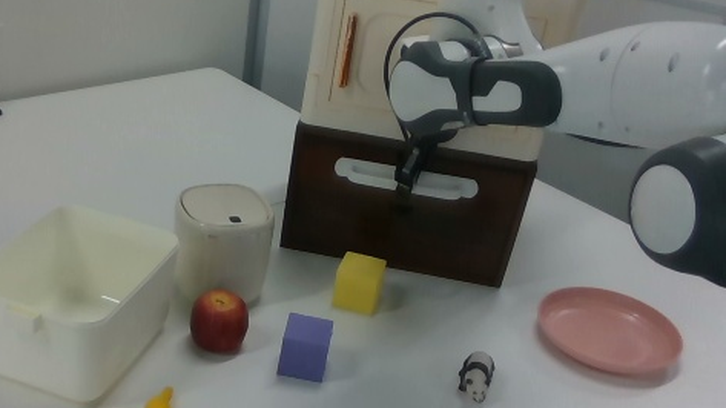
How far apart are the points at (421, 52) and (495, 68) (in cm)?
12.3
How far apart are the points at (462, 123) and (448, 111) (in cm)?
7.2
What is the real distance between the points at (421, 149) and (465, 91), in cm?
28.8
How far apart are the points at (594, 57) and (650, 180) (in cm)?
17.2
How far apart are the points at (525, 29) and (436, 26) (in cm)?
10.6
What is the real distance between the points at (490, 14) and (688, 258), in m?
0.448
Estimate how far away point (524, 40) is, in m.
1.030
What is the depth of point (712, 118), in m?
0.733
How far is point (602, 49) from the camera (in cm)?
82.7
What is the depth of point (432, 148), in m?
1.245
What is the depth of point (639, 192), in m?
0.722
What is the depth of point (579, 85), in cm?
83.9
